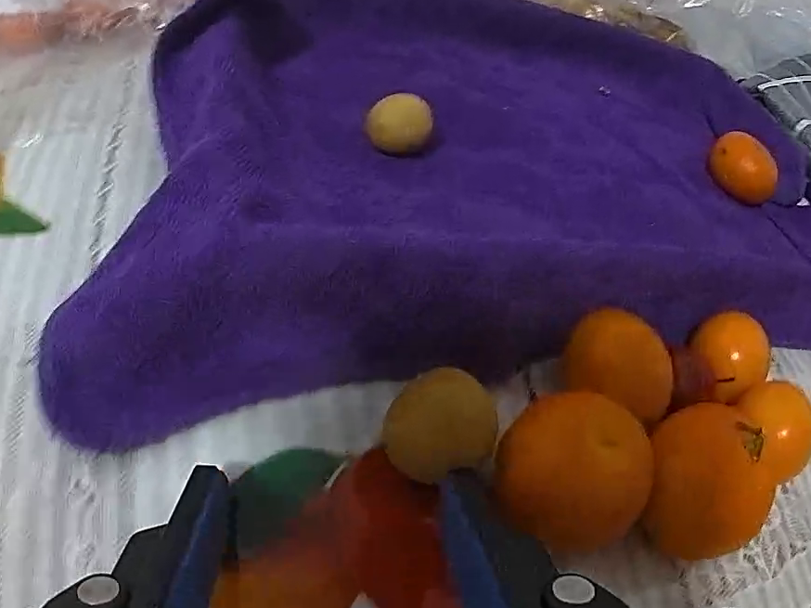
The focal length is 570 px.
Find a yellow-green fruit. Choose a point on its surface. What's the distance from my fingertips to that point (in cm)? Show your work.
Where the fingertips would meet: pixel (333, 484), depth ≈ 13.1 cm
Yellow-green fruit: pixel (439, 423), depth ≈ 12.4 cm
Ahead = object depth − fingertip depth = 12.4 − 13.1 = -0.7 cm
Right of the fingertips ≈ 2.3 cm
Down from the fingertips ≈ -1.5 cm
Total distance = √(ahead² + right² + down²) = √((-0.7)² + 2.3² + (-1.5)²) = 2.8 cm
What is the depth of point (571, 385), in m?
0.146
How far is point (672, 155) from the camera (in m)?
0.256
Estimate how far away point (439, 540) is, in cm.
12.8
